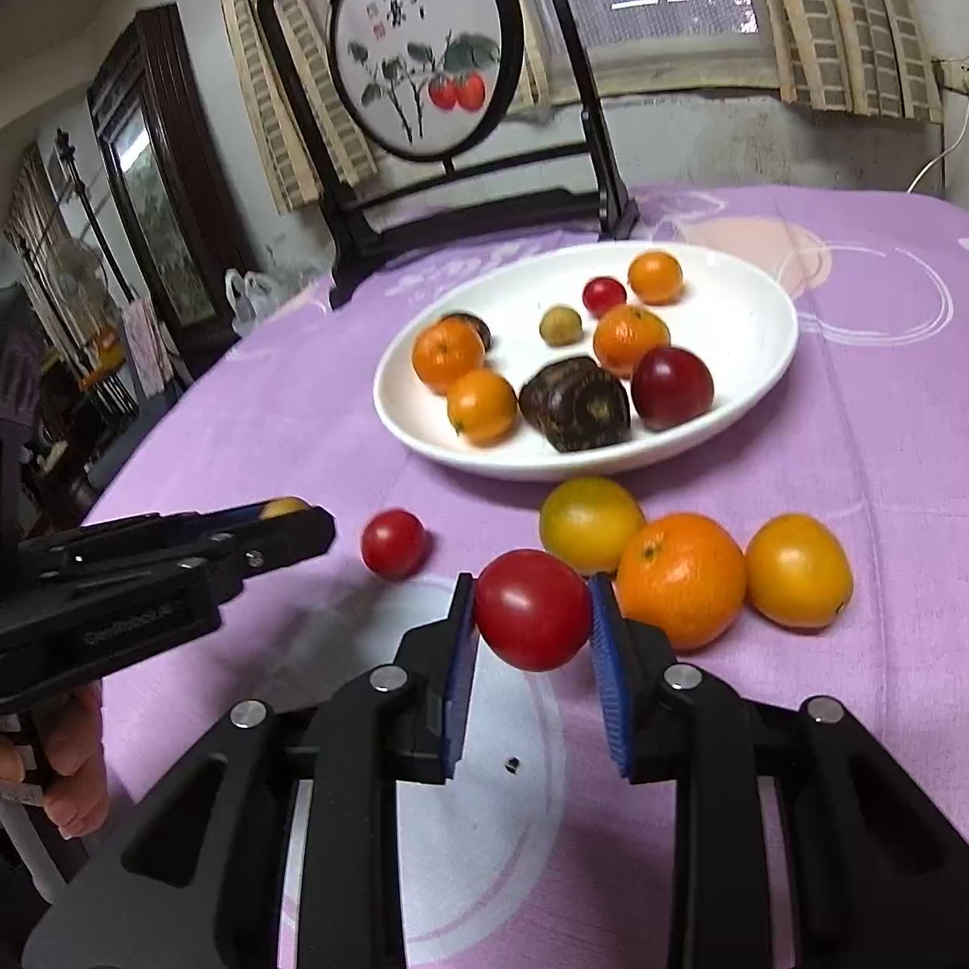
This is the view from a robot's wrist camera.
(1) What's the grasp width for the red tomato at <532, 606> in centimeters?
Solution: 3.0
(2) Of the yellow fruit at <799, 578> and the red tomato at <532, 606>, which one is farther from the camera?
Solution: yellow fruit
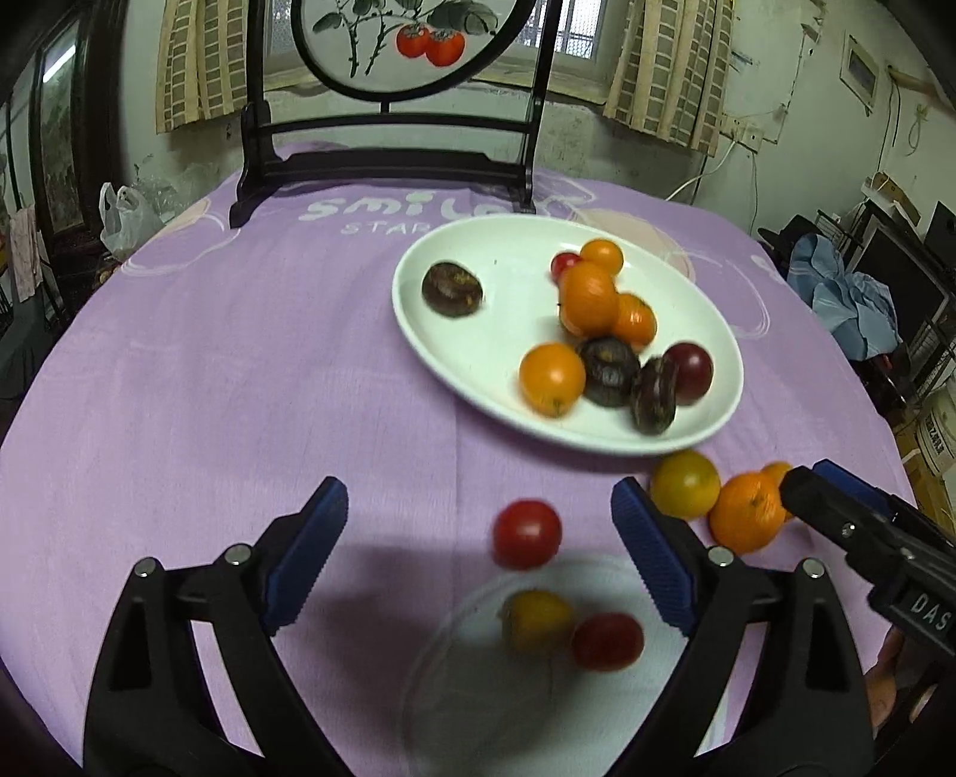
(3) What's the grasp width for the small orange fruit at <552, 376> in centimeters?
Solution: 3.6
(4) Of the red tomato at <526, 535> and the orange tomato at <589, 295>, which one is farther from the camera?
Solution: orange tomato
